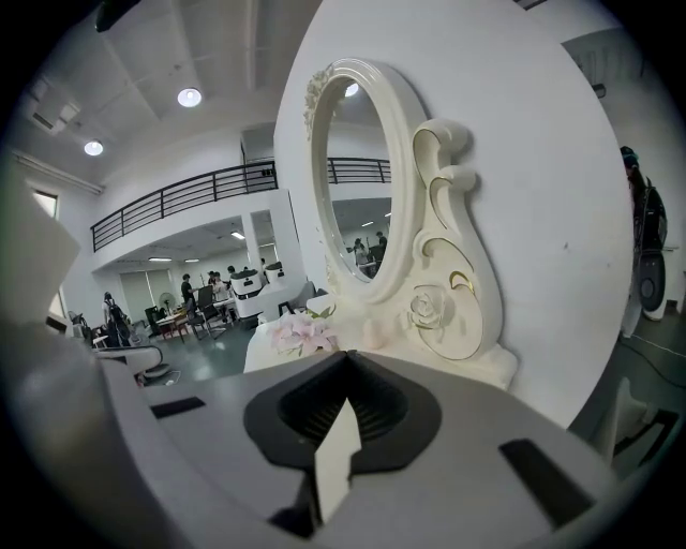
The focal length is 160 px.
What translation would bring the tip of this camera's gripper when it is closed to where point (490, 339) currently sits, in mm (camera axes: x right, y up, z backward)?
(176, -25, -43)

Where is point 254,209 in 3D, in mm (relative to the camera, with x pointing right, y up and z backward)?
(-2123, 1467, -3258)

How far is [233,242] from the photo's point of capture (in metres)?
4.047

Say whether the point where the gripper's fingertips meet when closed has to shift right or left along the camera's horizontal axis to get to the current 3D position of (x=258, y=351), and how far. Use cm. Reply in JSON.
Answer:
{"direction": "left", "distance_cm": 32.2}

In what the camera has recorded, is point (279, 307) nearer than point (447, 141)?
No

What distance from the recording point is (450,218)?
0.164 metres

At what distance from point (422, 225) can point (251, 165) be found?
4.647 meters

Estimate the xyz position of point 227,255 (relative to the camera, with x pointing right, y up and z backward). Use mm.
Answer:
(-3428, 526, -4009)

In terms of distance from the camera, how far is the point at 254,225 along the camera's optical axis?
11.021ft

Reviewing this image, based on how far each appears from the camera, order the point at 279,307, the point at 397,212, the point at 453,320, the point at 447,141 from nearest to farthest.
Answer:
1. the point at 447,141
2. the point at 453,320
3. the point at 397,212
4. the point at 279,307

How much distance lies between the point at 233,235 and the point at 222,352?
3303 mm

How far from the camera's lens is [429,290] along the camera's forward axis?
205 millimetres

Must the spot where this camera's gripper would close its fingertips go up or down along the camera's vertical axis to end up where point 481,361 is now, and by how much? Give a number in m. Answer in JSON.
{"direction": "down", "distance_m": 0.056}

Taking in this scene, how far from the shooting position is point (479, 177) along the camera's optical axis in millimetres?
146

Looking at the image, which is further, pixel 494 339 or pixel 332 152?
pixel 332 152

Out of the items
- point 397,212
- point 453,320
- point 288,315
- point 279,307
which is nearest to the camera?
point 453,320

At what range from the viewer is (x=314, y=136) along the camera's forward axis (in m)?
0.475

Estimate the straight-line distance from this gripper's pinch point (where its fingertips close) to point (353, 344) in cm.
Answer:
23.7

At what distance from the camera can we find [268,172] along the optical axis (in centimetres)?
341.3

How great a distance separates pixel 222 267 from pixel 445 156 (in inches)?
208.43

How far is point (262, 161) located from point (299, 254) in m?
3.555

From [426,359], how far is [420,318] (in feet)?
0.264

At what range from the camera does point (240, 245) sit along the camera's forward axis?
13.558 feet

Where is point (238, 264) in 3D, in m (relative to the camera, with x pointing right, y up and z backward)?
(-3.129, 0.282, -4.132)

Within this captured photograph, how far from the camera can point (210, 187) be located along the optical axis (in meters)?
2.836

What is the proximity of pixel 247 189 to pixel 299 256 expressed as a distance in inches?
115.48
